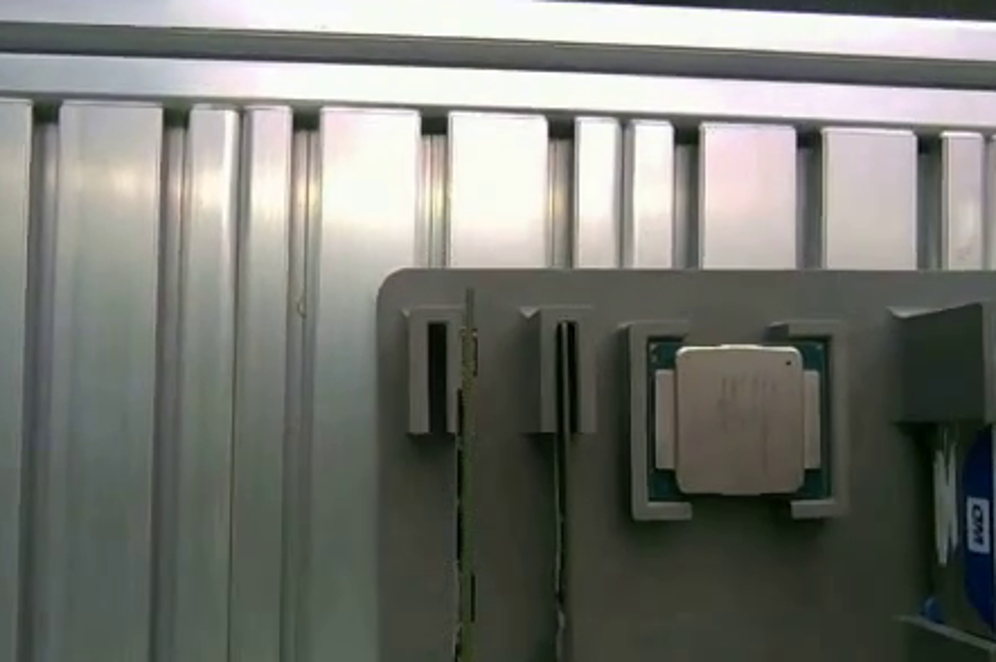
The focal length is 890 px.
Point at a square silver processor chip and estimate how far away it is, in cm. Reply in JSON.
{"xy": [742, 440], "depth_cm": 25.5}
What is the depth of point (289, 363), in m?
0.273
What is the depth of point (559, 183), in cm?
28.0
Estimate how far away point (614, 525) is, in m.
0.266
